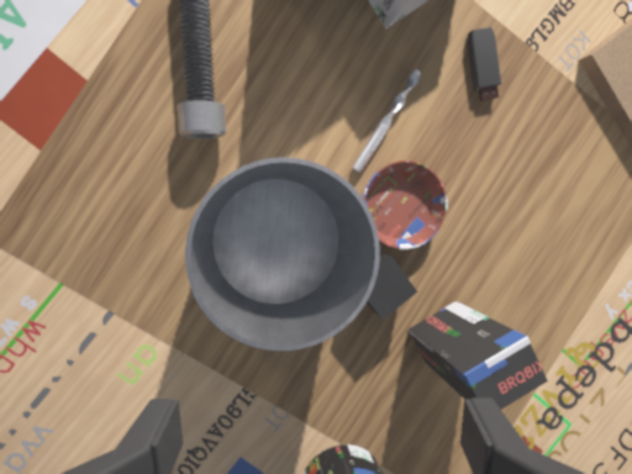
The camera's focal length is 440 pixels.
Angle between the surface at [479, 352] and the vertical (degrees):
0 degrees
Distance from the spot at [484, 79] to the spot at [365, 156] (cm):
10.6 cm
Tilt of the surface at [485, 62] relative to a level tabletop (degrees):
0 degrees
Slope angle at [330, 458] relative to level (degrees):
90 degrees
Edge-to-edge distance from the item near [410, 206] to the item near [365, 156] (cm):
1.0 cm
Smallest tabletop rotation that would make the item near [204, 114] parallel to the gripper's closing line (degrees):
88 degrees
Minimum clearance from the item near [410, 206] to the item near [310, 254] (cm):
1.5 cm
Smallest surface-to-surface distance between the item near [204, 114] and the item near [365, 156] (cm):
9.3 cm
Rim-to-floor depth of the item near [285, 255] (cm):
8.2 cm
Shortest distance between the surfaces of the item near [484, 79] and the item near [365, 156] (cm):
4.0 cm
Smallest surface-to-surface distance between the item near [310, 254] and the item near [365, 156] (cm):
2.9 cm
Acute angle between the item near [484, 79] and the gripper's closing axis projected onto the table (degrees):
80 degrees
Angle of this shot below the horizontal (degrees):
81 degrees
